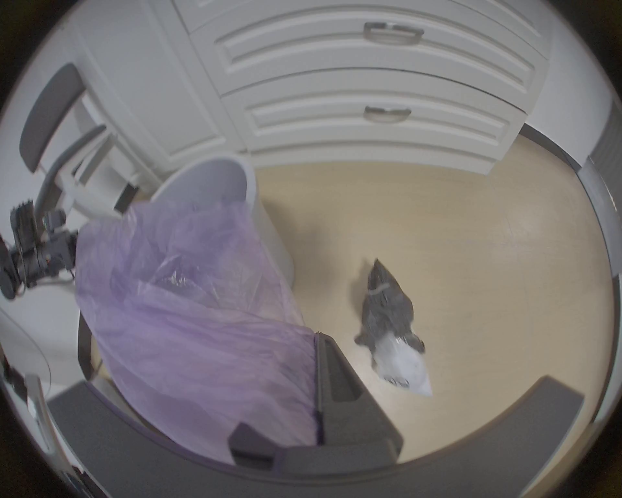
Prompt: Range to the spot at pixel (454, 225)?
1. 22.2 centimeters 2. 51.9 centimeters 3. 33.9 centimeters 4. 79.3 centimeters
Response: 3

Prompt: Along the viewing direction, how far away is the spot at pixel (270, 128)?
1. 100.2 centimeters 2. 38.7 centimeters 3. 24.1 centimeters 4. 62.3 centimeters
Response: 2

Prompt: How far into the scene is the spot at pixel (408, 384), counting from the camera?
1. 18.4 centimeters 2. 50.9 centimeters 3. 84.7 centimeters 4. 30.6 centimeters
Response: 1

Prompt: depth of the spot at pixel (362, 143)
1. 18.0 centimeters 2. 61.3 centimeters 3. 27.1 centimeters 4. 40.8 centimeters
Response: 4

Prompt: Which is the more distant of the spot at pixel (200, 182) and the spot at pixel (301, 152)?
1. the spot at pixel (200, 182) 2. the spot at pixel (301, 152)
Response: 2

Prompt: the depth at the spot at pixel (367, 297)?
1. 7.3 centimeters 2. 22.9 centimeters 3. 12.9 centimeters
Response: 2

